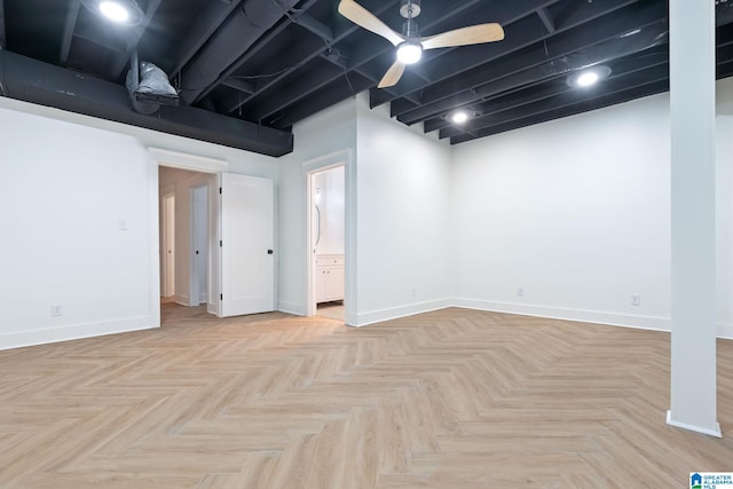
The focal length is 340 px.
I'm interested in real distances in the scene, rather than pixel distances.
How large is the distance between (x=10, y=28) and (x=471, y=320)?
543cm

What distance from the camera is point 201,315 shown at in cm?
480

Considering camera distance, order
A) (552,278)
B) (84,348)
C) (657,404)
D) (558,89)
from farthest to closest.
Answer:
(552,278) > (558,89) > (84,348) > (657,404)

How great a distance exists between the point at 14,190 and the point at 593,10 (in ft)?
17.1

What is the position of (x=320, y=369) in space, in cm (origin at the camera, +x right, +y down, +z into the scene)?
(-36, 98, 266)

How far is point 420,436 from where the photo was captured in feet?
5.62

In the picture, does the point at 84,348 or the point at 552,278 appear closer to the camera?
the point at 84,348

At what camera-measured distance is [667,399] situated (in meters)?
2.09

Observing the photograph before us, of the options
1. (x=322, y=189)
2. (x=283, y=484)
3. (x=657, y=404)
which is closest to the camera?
(x=283, y=484)

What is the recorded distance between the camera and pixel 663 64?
3.33 m

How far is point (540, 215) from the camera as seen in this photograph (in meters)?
4.75

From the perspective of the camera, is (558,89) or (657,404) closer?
(657,404)

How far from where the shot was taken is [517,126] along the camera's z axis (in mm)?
4902

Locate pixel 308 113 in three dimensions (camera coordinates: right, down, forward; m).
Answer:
(-0.75, -1.68, 4.39)

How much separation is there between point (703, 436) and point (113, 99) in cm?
518

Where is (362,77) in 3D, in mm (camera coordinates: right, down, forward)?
(-43, -1793, 3654)

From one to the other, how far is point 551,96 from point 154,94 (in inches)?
168

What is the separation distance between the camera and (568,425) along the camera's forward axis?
1.81m

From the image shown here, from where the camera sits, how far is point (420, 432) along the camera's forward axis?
176cm

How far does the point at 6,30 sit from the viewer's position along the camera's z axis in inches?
114

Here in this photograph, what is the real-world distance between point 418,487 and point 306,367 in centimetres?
152

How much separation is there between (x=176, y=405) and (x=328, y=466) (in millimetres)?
1125
